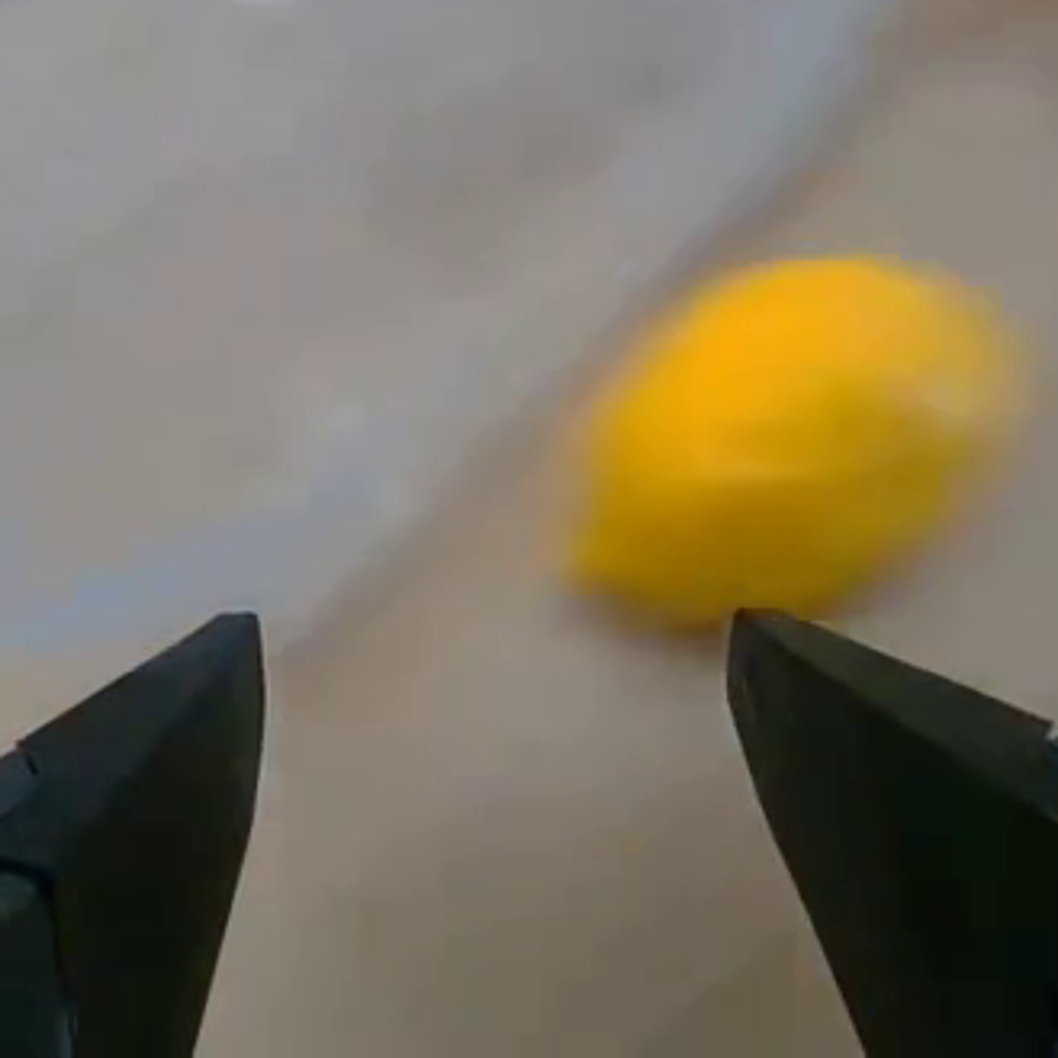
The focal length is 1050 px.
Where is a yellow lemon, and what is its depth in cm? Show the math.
Location: (792, 429)
Opposite edges: (660, 323), (899, 561)
Apparent size = √((899 − 660)² + (561 − 323)²) = 337 px
Real size ≈ 5.0 cm
Depth = focal length × real size / apparent size = 1050 × 5.0 / 337 = 15.6 cm
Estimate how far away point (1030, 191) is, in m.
0.19
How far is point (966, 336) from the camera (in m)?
0.15
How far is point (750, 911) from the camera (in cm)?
16.0
